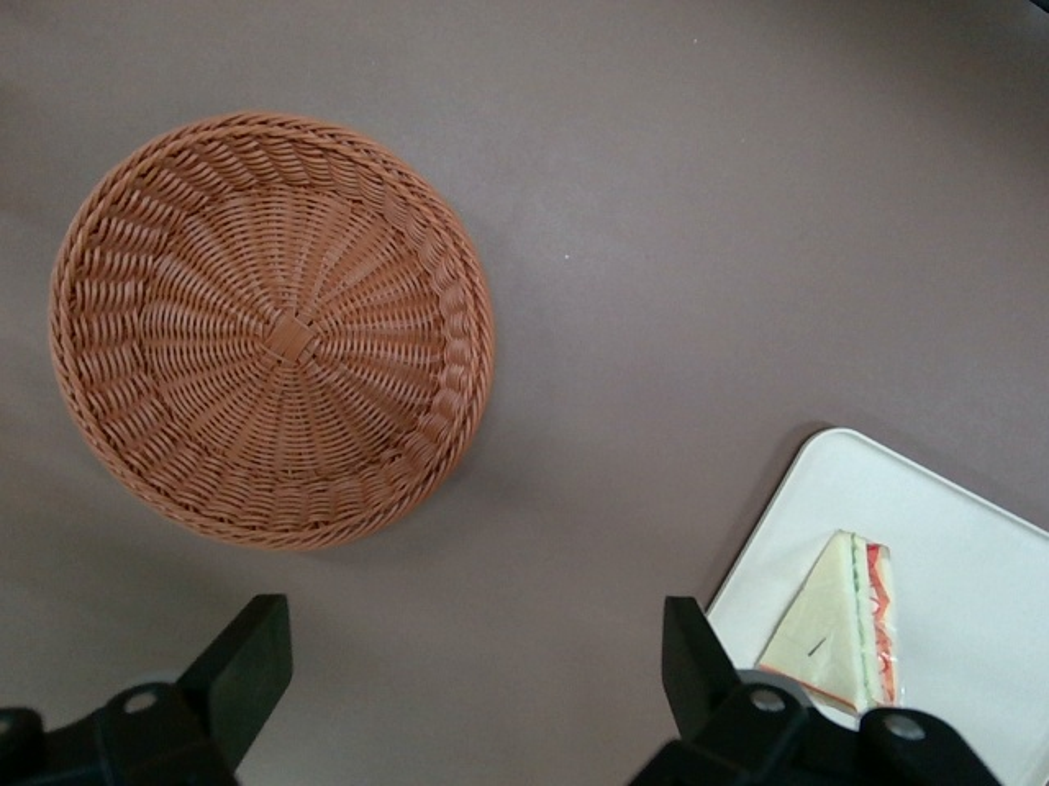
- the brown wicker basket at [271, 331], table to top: 2.2 inches
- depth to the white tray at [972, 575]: 21.7 inches
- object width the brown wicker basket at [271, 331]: 11.4 inches
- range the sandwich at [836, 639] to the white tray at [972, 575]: 5.8 inches
